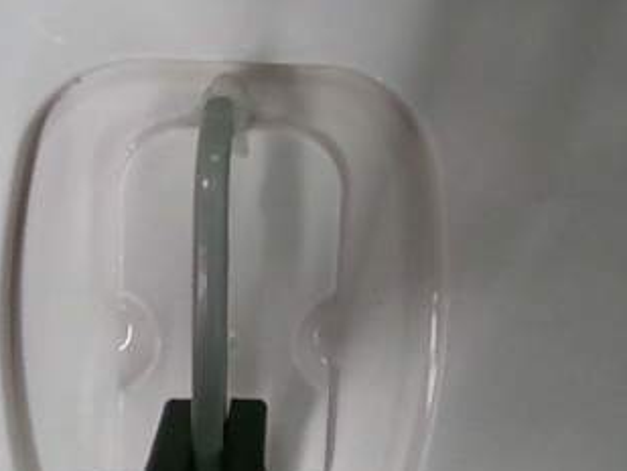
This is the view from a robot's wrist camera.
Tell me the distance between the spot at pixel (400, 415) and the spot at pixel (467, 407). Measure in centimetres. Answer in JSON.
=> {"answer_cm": 1.9}
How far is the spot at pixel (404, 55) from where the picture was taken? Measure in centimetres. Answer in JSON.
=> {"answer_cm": 20.0}
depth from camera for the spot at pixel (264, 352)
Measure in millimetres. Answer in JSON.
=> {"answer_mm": 227}
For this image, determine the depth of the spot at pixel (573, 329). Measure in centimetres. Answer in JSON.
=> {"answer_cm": 22.9}
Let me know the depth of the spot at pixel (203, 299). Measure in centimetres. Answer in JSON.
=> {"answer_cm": 16.7}
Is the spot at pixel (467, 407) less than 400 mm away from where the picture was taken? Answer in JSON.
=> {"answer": true}
